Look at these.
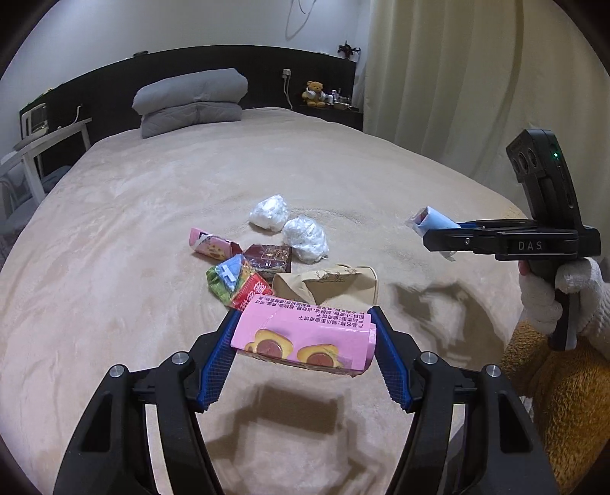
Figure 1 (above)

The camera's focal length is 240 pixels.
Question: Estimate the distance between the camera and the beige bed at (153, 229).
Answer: 30.1 cm

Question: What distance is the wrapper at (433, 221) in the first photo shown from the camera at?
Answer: 17.8 cm

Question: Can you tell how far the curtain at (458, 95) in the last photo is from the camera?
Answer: 101.7 cm

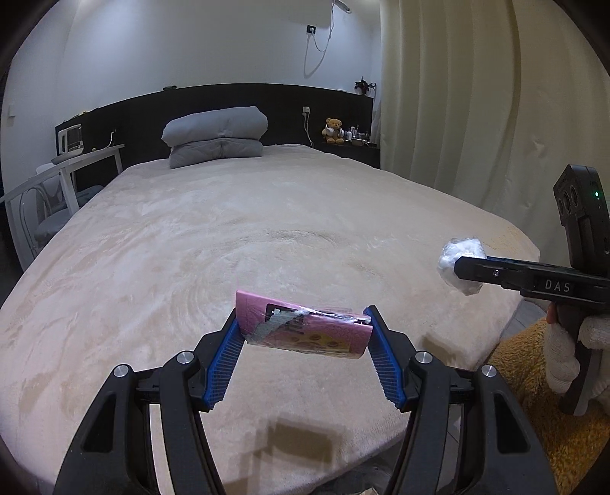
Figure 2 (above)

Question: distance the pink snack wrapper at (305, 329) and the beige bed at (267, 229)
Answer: 38.2 cm

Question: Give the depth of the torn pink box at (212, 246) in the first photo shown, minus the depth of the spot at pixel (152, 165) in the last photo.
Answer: -103.1 cm

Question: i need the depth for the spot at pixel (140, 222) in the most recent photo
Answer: 46.7 cm

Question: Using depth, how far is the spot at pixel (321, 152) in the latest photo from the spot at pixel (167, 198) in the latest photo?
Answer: 113.3 cm

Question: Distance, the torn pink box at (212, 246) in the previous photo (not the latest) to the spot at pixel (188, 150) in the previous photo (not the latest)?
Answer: 55.9 cm

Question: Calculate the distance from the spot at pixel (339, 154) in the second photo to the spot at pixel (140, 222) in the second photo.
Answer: 187.0 cm

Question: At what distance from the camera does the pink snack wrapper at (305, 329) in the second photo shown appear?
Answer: 9.2 cm

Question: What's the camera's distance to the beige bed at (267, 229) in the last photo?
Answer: 45.8 cm

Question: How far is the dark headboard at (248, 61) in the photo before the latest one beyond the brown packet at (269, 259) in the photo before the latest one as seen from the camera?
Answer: 107.4 cm

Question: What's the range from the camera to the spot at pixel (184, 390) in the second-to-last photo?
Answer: 6.2 cm

